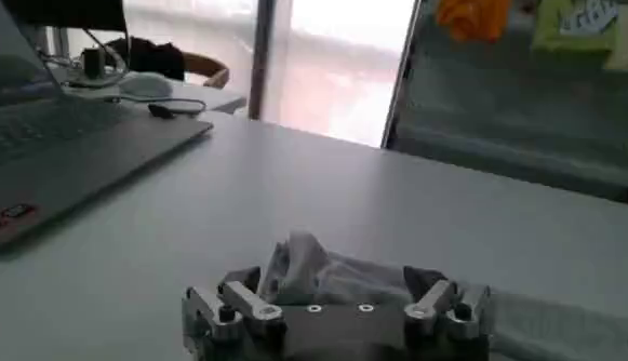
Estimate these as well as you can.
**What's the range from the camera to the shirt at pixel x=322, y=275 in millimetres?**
259 mm

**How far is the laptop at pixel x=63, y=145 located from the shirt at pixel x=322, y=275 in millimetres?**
326 mm

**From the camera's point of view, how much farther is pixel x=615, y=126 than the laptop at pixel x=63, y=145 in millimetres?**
932 mm

